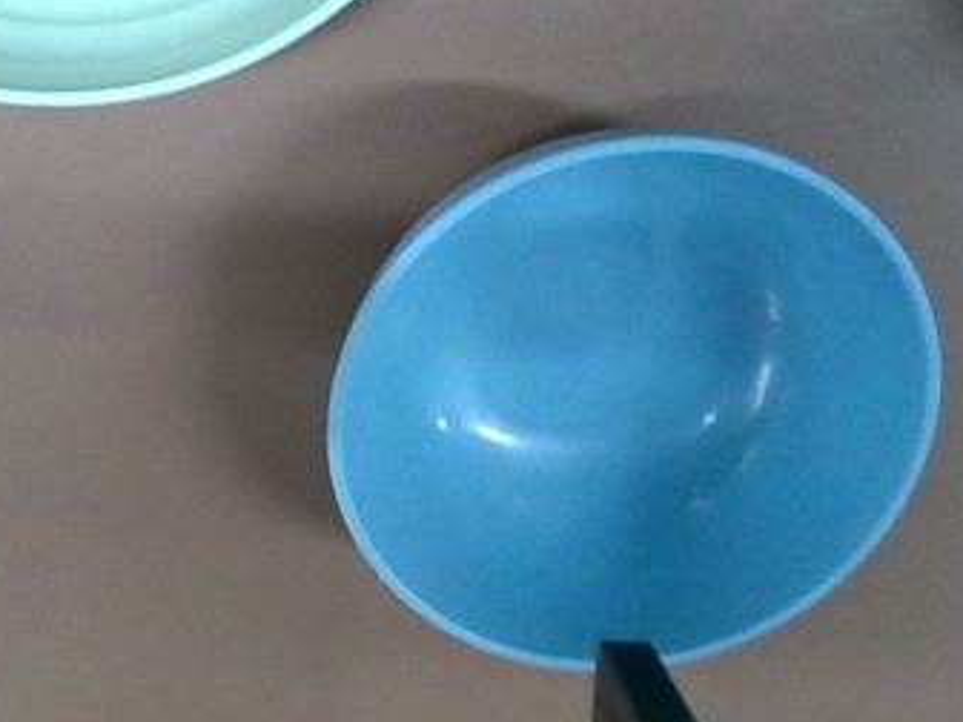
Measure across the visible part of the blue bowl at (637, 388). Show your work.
Actual span: about 13.3 cm
Edges: (331, 402), (938, 402)
Span in pixels = 938 - 331 = 607 px
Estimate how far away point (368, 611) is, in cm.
33.4
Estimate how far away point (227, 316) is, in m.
0.294
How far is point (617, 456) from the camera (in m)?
0.299
